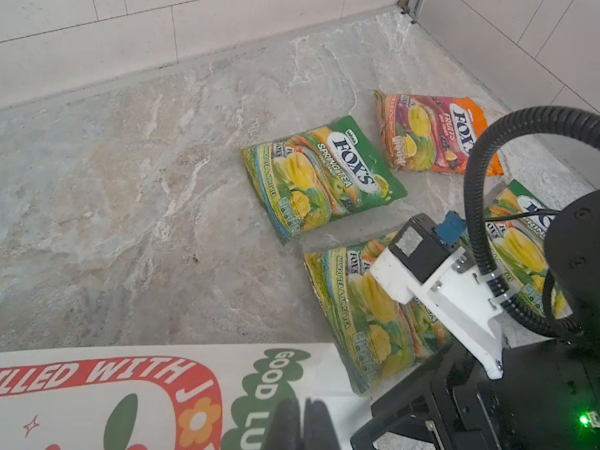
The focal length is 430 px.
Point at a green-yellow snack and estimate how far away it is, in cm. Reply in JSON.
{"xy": [321, 174], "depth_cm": 50.2}
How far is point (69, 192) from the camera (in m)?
0.482
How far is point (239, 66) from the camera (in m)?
0.642
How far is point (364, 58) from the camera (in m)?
0.694
